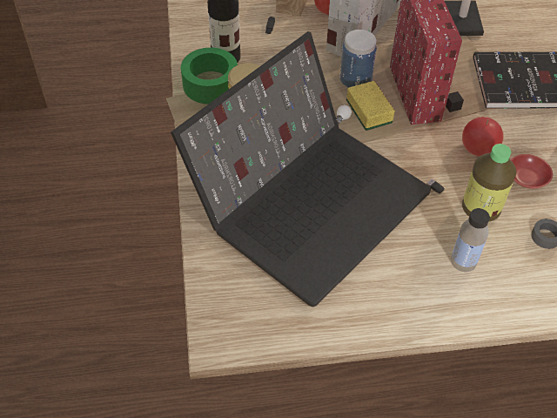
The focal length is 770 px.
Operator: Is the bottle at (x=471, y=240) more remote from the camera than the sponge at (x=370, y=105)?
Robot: no
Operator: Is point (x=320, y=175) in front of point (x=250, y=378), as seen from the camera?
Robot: yes
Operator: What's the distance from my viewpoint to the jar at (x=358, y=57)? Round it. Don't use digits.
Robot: one hundred forty-six centimetres
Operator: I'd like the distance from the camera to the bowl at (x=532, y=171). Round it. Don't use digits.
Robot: one hundred forty centimetres
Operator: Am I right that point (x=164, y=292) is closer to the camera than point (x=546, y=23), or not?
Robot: no
